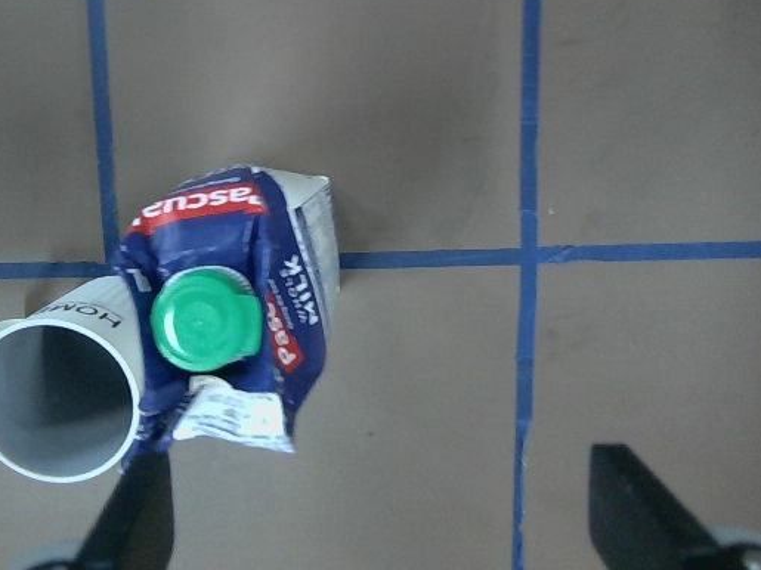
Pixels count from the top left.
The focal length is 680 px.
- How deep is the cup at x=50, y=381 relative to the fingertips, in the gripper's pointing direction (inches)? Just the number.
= 9.0
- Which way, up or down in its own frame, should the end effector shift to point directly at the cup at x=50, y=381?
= down
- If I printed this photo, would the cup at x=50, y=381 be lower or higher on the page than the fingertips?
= higher
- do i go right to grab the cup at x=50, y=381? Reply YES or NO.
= NO
